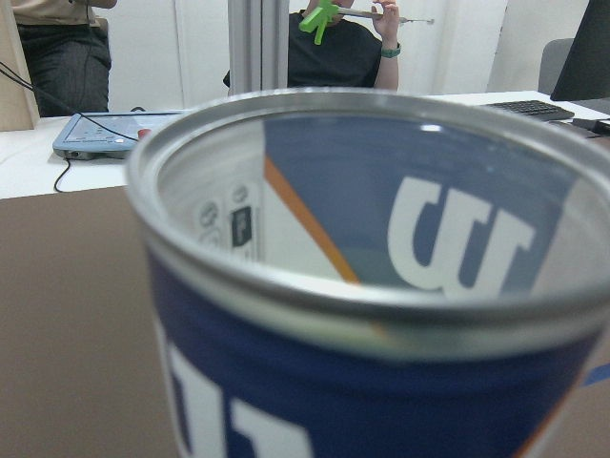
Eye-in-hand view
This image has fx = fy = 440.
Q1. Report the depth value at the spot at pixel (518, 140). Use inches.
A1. 8.3 inches.

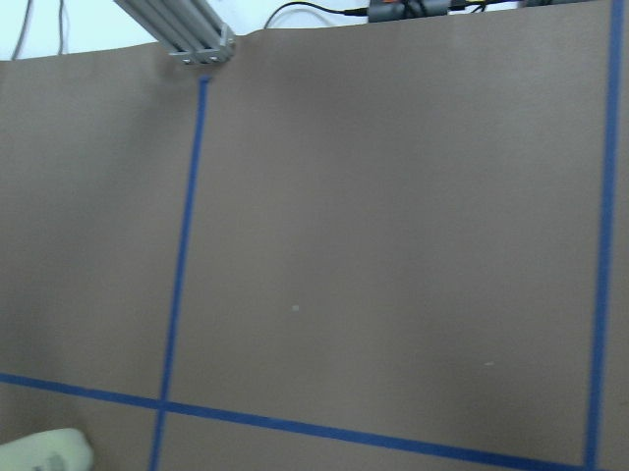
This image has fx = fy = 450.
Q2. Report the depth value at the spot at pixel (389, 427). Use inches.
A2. 15.6 inches.

